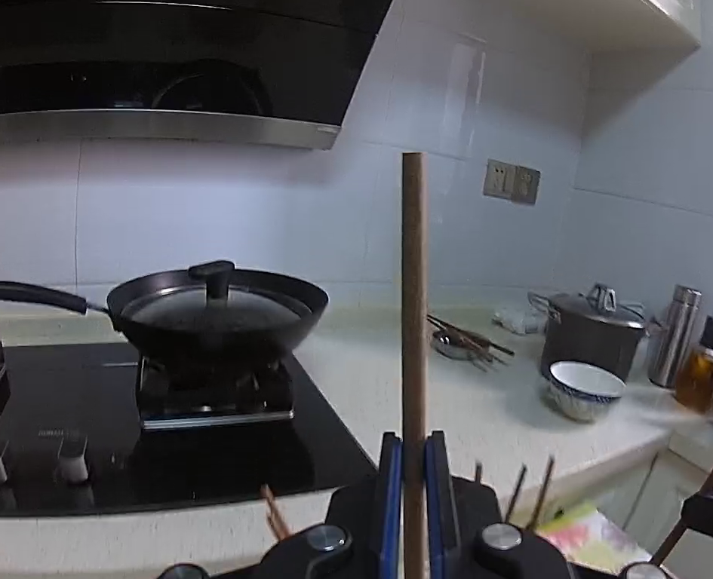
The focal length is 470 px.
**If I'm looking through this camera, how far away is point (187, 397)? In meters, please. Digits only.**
0.550

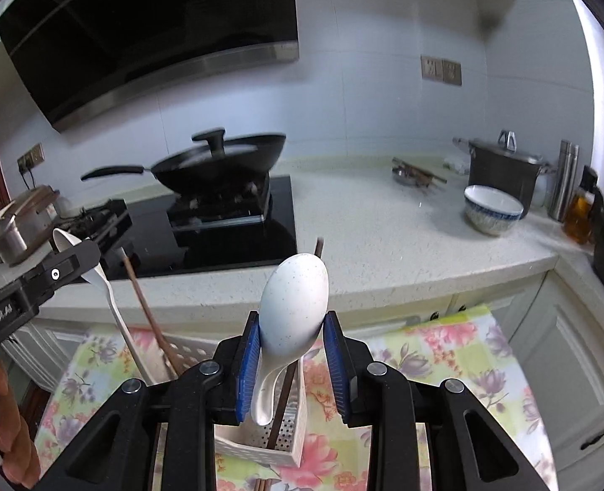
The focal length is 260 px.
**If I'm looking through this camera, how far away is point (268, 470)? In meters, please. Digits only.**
0.210

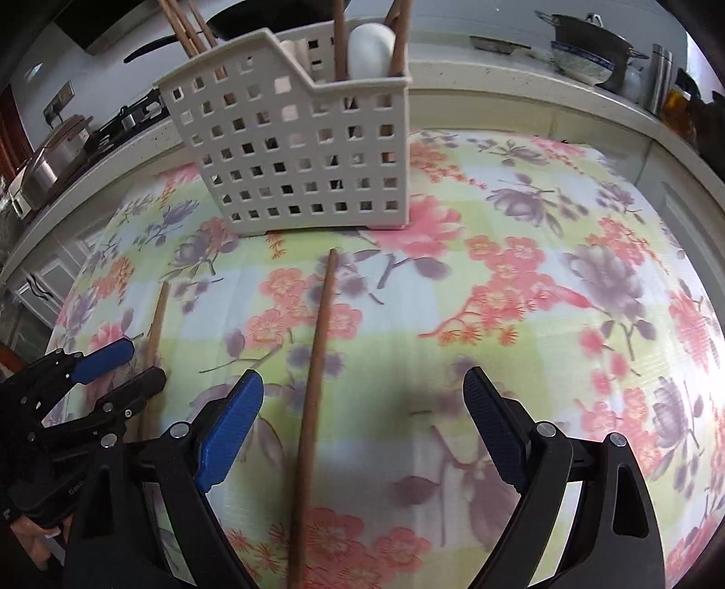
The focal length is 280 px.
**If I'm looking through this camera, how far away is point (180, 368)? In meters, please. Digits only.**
0.150

